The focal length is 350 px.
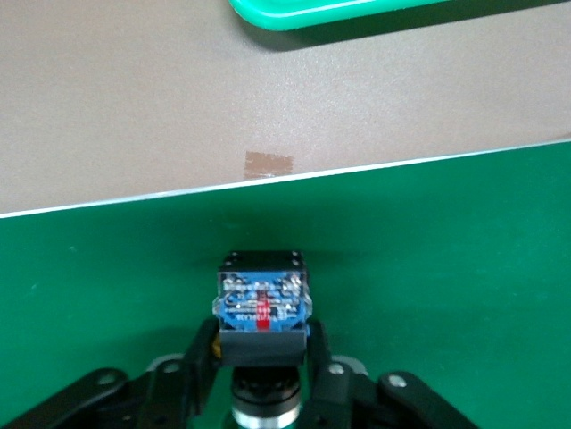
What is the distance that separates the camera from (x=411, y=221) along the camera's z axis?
146mm

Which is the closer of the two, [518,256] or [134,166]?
[518,256]

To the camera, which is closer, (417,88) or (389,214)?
(389,214)

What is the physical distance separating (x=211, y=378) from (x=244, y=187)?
3.22 inches

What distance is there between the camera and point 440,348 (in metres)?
0.154

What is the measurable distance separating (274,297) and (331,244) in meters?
0.035

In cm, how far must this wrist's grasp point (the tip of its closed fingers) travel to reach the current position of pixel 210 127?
12.8

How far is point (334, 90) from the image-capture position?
0.206 m

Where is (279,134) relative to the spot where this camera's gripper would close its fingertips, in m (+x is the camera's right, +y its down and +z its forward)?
(0.006, -0.109, 0.047)

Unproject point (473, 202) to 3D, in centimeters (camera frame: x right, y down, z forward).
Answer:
(7.8, -0.6, 14.5)

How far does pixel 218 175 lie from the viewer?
0.215 m

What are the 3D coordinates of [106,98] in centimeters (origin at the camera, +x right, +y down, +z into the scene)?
(-11.0, -7.1, 20.9)

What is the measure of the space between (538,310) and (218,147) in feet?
0.609

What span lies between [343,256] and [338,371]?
4.9cm

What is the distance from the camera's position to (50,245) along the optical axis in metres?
0.150

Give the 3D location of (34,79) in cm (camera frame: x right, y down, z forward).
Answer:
(-15.4, -8.2, 20.7)

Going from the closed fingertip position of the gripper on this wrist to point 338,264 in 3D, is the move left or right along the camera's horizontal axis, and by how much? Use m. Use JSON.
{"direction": "right", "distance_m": 0.033}

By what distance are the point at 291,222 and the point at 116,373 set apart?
0.273 feet

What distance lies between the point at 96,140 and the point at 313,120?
13.5cm

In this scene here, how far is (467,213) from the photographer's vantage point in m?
0.145

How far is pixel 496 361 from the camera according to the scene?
15.5 centimetres

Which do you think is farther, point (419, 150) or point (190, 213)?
point (419, 150)

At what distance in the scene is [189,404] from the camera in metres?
0.108

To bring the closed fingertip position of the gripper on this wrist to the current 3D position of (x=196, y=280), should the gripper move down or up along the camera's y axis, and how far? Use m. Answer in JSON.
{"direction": "up", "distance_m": 0.032}

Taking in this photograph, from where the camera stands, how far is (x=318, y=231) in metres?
0.147
